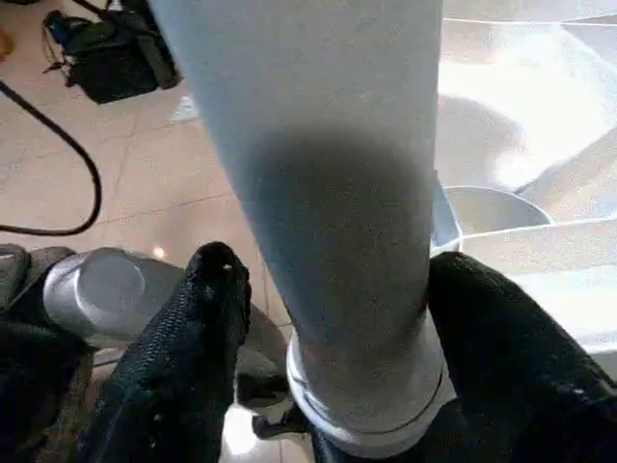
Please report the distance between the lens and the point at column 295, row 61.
Around 5.0 cm.
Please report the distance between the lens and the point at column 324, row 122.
Around 5.6 cm.
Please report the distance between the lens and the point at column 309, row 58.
Around 5.0 cm.
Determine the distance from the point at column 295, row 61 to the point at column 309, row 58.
Around 0.2 cm.
